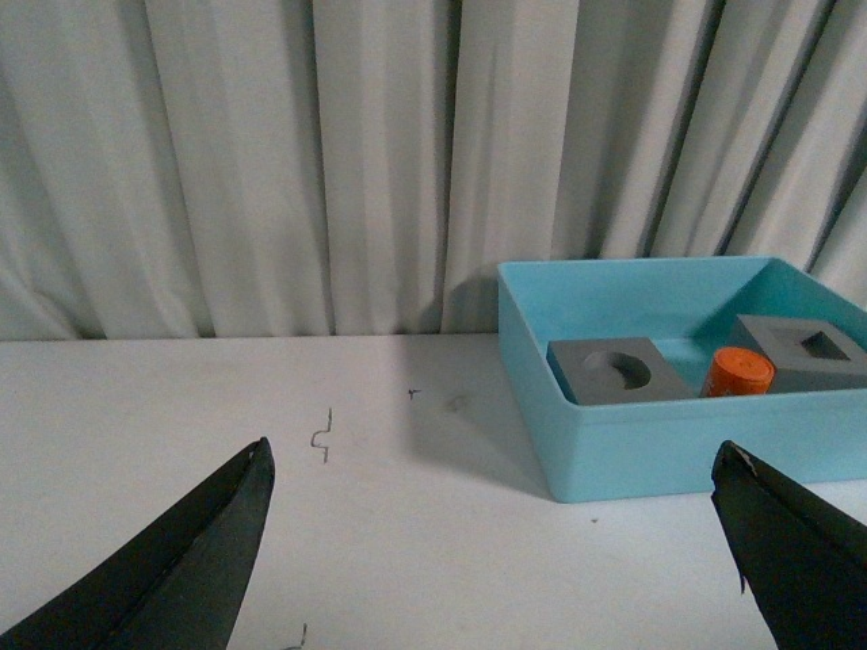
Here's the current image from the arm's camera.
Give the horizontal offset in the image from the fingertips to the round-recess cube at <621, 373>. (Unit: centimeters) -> Probably 14.7 centimeters right.
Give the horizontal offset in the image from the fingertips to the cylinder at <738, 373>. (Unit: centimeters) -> Probably 23.2 centimeters right.
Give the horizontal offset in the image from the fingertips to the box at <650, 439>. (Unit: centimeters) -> Probably 14.3 centimeters right.
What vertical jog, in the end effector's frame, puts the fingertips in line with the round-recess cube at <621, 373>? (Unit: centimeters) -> Move the gripper 18.3 centimeters down.
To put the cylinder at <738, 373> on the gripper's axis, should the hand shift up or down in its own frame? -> Shift down.
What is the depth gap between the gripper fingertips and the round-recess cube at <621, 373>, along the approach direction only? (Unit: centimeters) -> Approx. 29.3 centimeters.
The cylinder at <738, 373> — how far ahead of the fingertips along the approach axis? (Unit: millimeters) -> The cylinder at <738, 373>: 272 millimeters.
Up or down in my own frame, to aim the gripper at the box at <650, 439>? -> It's down.
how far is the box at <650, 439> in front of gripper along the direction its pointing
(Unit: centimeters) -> 21.0 centimeters in the pointing direction.
